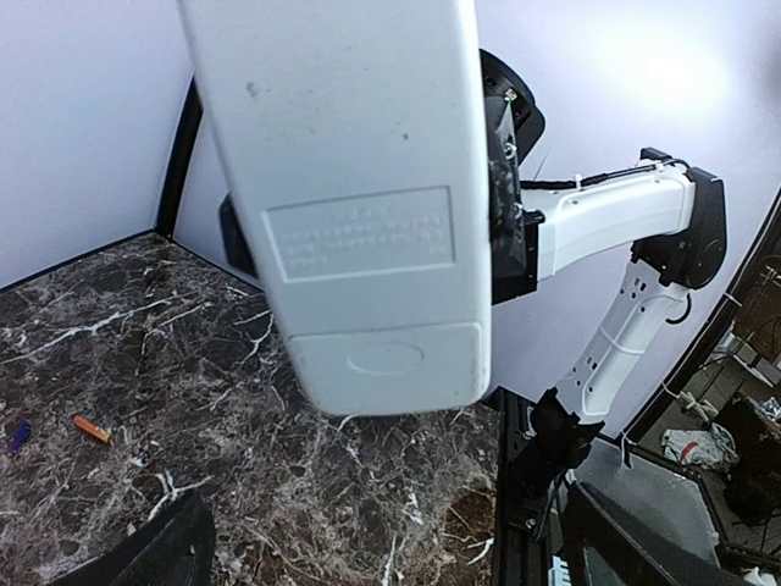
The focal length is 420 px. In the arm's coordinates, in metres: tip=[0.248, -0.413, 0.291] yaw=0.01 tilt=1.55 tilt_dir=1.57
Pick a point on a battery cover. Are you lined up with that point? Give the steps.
Battery cover: at (386, 355)
Spot straight below the gripper: below the image
Gap right in the image ~ -0.013 m
Gap up in the image ~ 0.026 m
Image right, in the arm's axes = (cos(yaw), sin(yaw)) = (cos(0.01), sin(0.01)) = (1.000, 0.010)
Image up, in the arm's axes = (-sin(yaw), cos(yaw)) = (-0.010, 1.000)
Move = gap right * image right + gap up * image up = -0.013 * (1.000, 0.010) + 0.026 * (-0.010, 1.000) = (-0.013, 0.026) m
Goal = tip + move = (0.248, -0.413) + (-0.013, 0.026) = (0.235, -0.387) m
Length of the move = sqrt((-0.013)**2 + 0.026**2) = 0.029 m
Lined up (within 0.02 m)? 0.029 >= 0.02, so no
